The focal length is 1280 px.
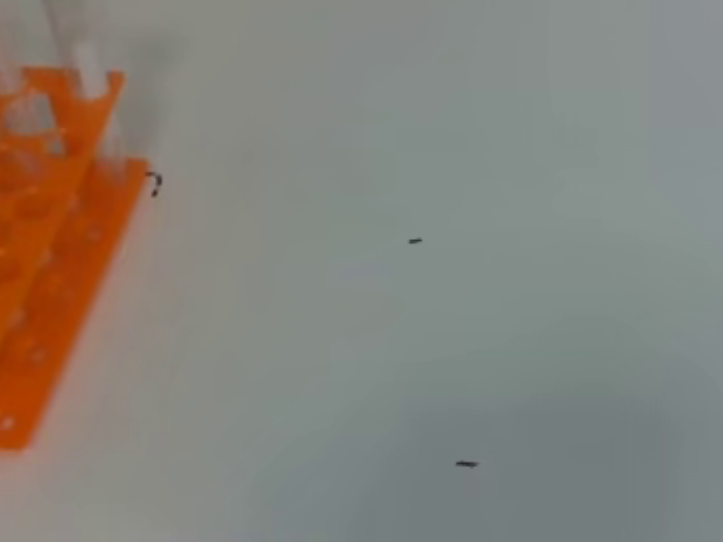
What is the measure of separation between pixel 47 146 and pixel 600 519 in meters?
0.261

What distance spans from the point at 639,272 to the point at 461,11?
0.203 meters

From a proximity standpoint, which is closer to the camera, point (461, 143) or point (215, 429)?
point (215, 429)

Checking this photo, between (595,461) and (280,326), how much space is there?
0.456ft

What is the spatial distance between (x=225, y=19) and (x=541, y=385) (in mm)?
283

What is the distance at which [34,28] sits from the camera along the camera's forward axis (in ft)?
2.203

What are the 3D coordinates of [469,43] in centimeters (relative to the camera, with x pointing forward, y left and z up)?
(64.8, -5.4, 11.4)

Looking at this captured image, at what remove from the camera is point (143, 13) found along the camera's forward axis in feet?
2.215

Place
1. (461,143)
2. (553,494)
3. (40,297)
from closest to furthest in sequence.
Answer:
1. (553,494)
2. (40,297)
3. (461,143)

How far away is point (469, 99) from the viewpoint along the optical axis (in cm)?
61.6

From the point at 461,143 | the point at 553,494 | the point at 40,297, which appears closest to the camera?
the point at 553,494

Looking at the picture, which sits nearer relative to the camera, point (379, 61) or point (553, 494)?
point (553, 494)

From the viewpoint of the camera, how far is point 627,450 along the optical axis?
0.464m

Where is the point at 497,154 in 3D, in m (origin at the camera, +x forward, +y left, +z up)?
(0.587, -0.062, 0.053)

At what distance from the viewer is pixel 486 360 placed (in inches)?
19.61

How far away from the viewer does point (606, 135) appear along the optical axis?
593 mm

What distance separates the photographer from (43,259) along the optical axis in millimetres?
475

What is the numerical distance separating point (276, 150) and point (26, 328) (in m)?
0.150

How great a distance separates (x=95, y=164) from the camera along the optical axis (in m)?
0.541

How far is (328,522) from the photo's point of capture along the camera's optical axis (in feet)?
1.473

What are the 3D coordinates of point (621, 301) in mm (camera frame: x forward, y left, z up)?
(517, -106, -12)

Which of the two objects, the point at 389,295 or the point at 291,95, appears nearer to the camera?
the point at 389,295

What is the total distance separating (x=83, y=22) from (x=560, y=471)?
0.829 feet
